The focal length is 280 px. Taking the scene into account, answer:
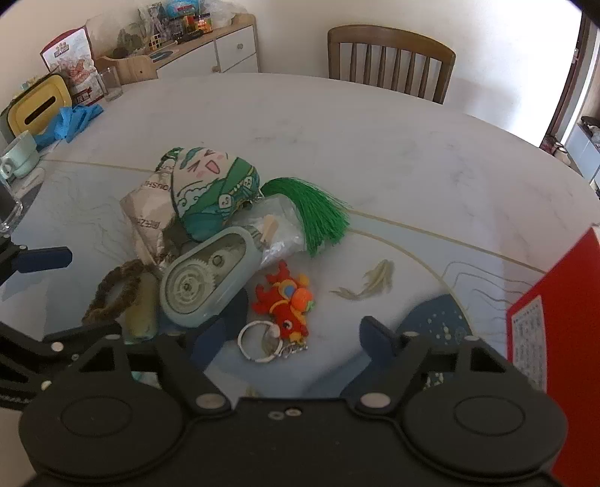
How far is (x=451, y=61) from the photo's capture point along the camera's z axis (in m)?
0.653

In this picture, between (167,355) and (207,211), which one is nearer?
(167,355)

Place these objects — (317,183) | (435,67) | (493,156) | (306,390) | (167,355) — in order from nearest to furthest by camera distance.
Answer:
(167,355)
(306,390)
(317,183)
(493,156)
(435,67)

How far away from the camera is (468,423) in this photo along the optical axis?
0.042 m

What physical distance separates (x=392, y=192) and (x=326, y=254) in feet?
0.316

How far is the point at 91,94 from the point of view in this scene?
0.477 meters

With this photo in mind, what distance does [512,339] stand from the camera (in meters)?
0.153

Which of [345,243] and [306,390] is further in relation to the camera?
[345,243]

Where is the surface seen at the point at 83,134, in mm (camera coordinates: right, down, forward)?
(-415, -238, 392)

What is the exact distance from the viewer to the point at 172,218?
203 mm

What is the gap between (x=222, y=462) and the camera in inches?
1.52

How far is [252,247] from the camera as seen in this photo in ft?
0.570

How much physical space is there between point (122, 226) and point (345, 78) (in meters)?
0.972

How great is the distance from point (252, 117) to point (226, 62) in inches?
26.94

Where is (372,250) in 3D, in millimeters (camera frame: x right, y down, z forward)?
(61, -4, 212)

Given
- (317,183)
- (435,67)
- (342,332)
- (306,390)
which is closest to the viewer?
(306,390)

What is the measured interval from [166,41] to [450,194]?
107.8 cm

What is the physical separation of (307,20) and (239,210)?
1043 millimetres

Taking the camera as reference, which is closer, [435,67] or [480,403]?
[480,403]

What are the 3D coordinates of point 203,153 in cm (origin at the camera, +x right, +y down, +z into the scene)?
(-6.7, -7.6, 18.8)

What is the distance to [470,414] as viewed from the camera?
4.5 centimetres

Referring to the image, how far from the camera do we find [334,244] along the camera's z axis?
0.710ft

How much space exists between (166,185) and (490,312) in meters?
0.280
